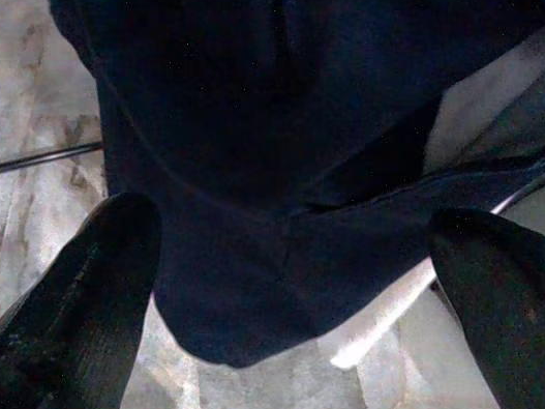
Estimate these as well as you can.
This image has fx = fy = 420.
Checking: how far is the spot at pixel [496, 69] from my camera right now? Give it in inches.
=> 3.8 inches
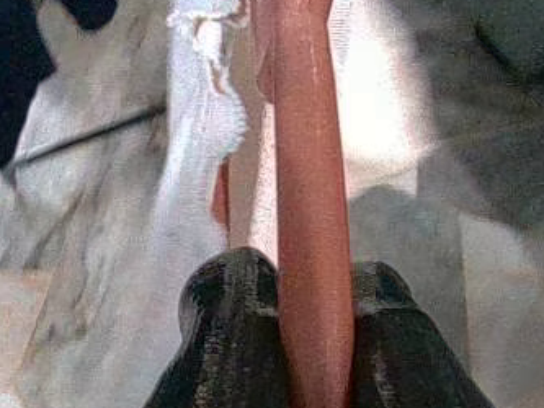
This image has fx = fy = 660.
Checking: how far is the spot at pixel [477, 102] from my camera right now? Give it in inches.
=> 42.2 inches
